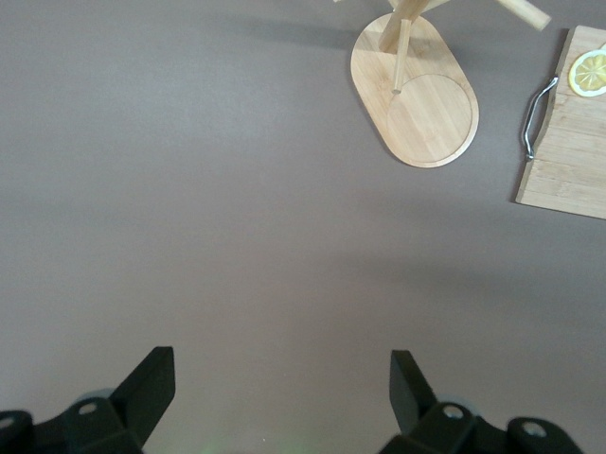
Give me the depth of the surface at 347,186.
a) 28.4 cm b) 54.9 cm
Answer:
b)
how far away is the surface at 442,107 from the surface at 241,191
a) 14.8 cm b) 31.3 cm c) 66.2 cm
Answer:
b)
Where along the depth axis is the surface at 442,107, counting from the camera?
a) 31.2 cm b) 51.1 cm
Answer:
b)
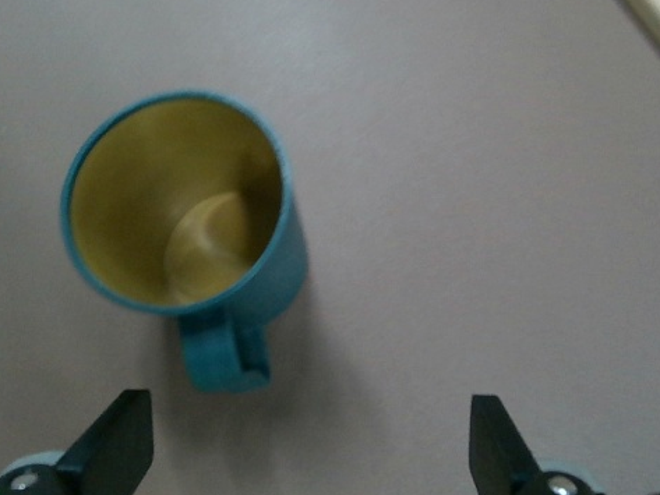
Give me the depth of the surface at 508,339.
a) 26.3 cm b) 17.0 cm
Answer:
a)
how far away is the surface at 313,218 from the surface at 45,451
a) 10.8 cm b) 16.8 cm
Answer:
b)
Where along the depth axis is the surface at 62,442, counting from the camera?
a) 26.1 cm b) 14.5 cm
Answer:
a)
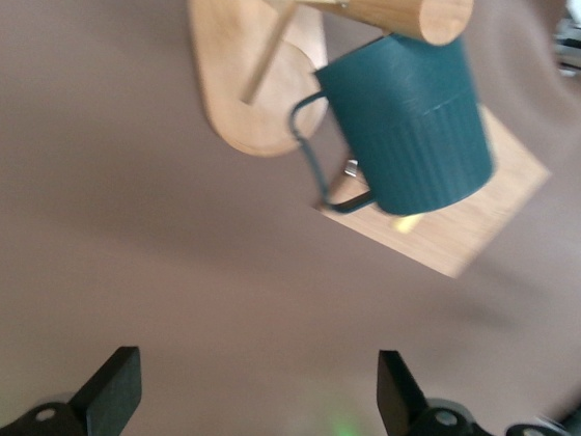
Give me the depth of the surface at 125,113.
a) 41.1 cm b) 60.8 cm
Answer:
a)
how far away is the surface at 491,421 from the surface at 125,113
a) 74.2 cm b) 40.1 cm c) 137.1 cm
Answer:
c)
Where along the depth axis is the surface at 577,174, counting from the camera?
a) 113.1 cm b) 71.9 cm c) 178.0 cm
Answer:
b)
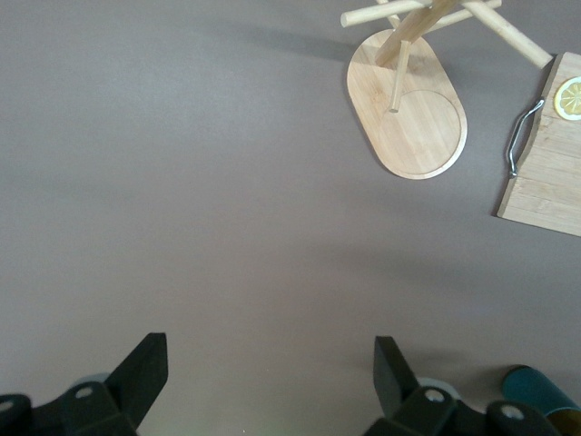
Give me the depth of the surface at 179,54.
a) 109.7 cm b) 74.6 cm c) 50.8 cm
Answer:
c)
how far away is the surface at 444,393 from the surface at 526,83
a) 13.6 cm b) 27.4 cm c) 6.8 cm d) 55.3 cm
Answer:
d)
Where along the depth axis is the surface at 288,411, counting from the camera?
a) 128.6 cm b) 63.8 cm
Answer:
b)
